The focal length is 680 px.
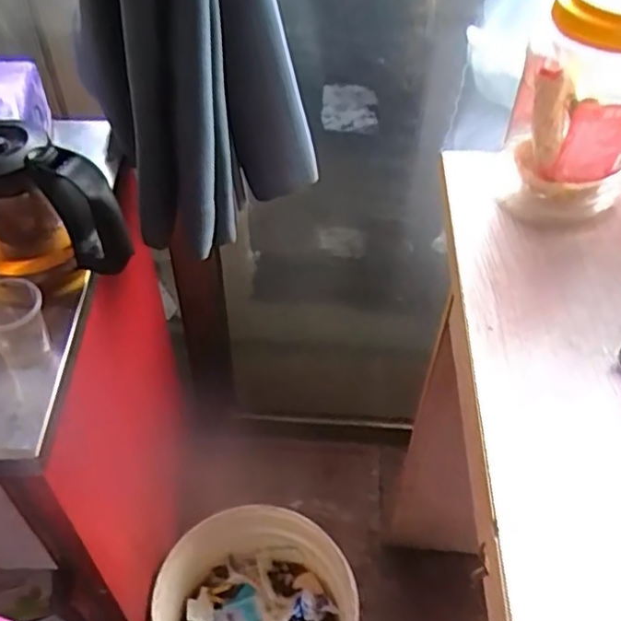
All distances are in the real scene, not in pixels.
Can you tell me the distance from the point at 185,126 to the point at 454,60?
0.47 metres

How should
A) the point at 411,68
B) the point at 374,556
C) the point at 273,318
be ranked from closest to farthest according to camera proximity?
the point at 411,68, the point at 374,556, the point at 273,318

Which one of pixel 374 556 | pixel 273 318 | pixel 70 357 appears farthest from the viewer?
pixel 273 318

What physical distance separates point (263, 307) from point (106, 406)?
0.74 meters

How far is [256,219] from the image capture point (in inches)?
51.47

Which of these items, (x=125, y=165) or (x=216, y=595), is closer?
(x=125, y=165)

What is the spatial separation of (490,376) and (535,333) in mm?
54

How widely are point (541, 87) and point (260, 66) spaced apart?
229 mm

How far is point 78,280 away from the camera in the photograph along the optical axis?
1.957 ft

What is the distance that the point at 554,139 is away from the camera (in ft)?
1.70

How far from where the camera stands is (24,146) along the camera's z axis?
0.53 m

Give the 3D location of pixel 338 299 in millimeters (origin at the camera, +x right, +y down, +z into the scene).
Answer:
(59, -22, 1450)

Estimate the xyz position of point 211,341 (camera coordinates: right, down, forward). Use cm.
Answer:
(-16.3, 5.1, 112.0)

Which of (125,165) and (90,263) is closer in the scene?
(90,263)

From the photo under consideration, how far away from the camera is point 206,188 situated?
62.9 cm

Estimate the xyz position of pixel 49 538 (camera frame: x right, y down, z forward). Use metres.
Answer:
(-0.233, 0.203, 0.595)

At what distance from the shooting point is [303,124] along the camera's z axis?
64.6 centimetres

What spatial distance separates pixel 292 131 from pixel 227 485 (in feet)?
2.52

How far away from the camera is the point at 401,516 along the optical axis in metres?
1.04

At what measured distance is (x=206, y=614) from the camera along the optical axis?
986mm

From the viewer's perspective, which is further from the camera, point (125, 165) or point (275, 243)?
point (275, 243)

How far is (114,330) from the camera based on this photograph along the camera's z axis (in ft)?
2.39

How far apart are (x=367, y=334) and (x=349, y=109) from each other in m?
0.49
